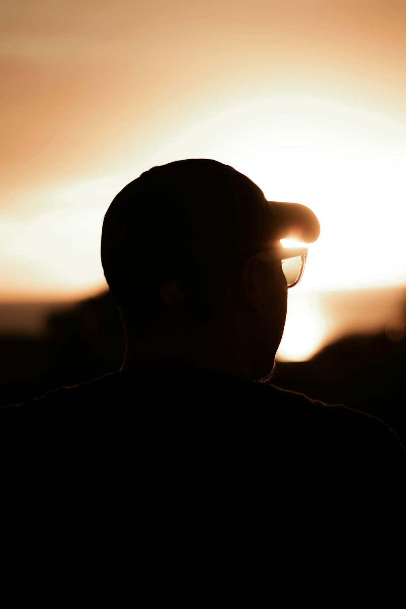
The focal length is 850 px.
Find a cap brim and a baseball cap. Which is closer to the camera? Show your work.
Cap brim: at (296, 221), depth: about 98.3 cm
Baseball cap: at (191, 230), depth: about 86.0 cm
Compare the depths: 86.0 < 98.3
Closer to the camera: baseball cap
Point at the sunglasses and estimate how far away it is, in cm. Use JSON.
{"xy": [287, 261], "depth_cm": 108.5}
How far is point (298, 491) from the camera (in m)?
0.749
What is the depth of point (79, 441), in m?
0.778
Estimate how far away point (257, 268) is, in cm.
88.7
